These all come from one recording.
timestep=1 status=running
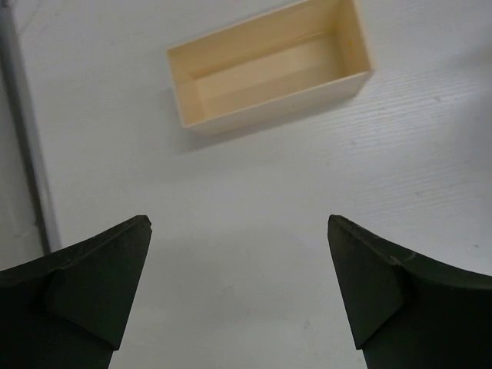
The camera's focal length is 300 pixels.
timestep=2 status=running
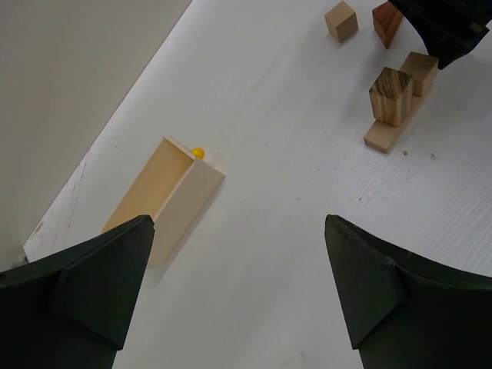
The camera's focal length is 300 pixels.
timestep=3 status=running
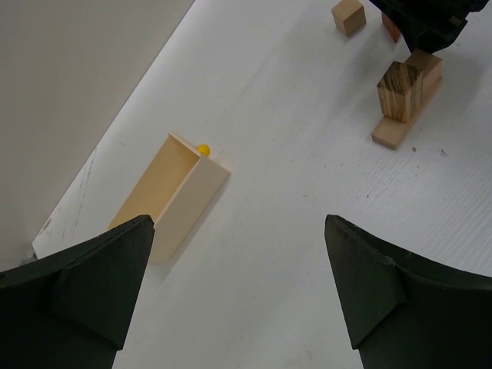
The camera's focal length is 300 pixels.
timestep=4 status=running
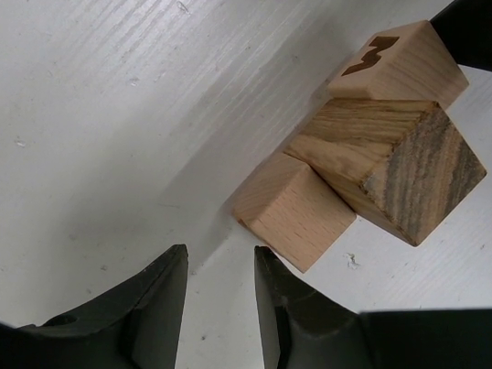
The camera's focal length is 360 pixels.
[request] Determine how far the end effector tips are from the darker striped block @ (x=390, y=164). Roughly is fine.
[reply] It's 80mm.
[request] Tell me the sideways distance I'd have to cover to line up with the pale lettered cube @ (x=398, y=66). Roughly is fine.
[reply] 60mm to the right or so.
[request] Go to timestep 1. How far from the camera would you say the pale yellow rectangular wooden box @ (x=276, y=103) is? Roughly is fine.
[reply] Close to 267mm.
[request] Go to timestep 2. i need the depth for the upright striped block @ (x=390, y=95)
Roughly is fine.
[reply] 289mm or so.
